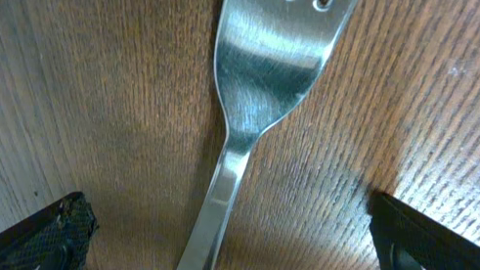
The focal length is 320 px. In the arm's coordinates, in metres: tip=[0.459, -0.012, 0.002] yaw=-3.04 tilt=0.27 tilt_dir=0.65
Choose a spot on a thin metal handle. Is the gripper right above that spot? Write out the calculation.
Thin metal handle: at (211, 210)
Spot straight below the gripper: (234, 190)
Error right in the picture ≈ -0.007 m
Error up in the picture ≈ -0.010 m
Picture right, in the arm's axes = (cos(yaw), sin(yaw)) = (cos(-3.04), sin(-3.04)) = (-0.995, -0.101)
Picture up, in the arm's axes = (-sin(yaw), cos(yaw)) = (0.101, -0.995)
Move = error right × picture right + error up × picture up = -0.007 × (-0.995, -0.101) + (-0.010) × (0.101, -0.995) = (0.006, 0.011) m
Goal = tip + move = (0.459, -0.012) + (0.006, 0.011) = (0.465, -0.001) m
Distance to move = √(0.006² + 0.011²) = 0.013 m
Lined up (within 0.02 m)? 0.013 < 0.02, so yes
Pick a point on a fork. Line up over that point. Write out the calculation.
Fork: at (279, 29)
Spot straight below the gripper: (234, 190)
Error right in the picture ≈ 0.010 m
Error up in the picture ≈ 0.054 m
Picture right, in the arm's axes = (cos(yaw), sin(yaw)) = (cos(-3.04), sin(-3.04)) = (-0.995, -0.101)
Picture up, in the arm's axes = (-sin(yaw), cos(yaw)) = (0.101, -0.995)
Move = error right × picture right + error up × picture up = 0.010 × (-0.995, -0.101) + 0.054 × (0.101, -0.995) = (-0.004, -0.055) m
Goal = tip + move = (0.459, -0.012) + (-0.004, -0.055) = (0.455, -0.067) m
Distance to move = √((-0.004)² + (-0.055)²) = 0.055 m
Lined up to begin with (within 0.02 m)? 0.055 ≥ 0.02, so no
